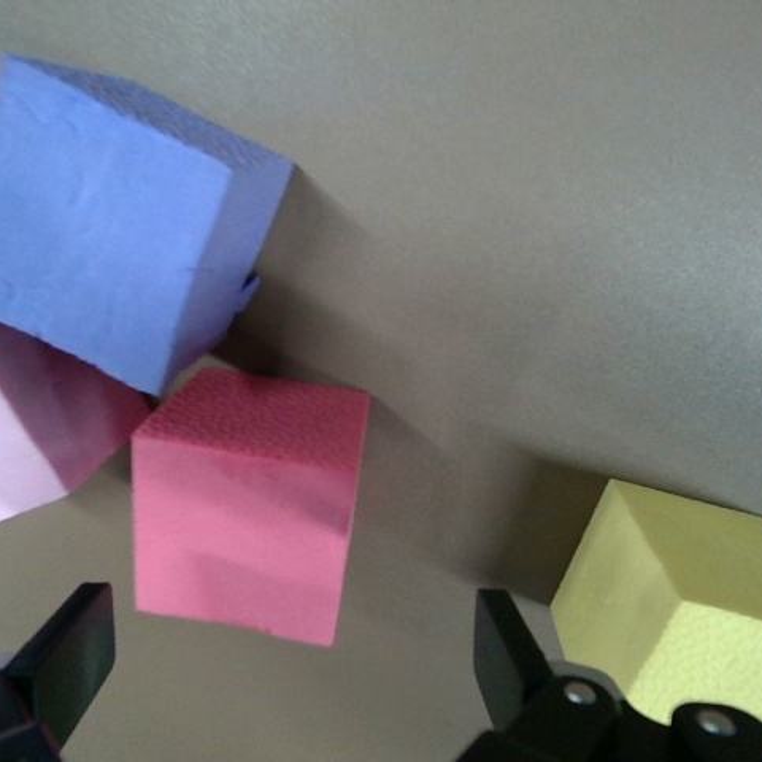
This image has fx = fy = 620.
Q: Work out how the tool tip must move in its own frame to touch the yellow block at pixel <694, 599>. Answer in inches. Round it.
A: right: 4 / up: 0 / back: 0
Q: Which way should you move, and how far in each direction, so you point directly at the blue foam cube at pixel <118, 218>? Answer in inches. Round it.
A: left: 2 / up: 4
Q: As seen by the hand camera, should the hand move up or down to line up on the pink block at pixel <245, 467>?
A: up
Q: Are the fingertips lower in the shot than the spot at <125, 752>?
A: No.
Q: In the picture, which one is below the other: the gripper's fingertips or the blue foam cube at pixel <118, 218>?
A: The gripper's fingertips.
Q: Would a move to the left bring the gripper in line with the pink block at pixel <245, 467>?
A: Yes.
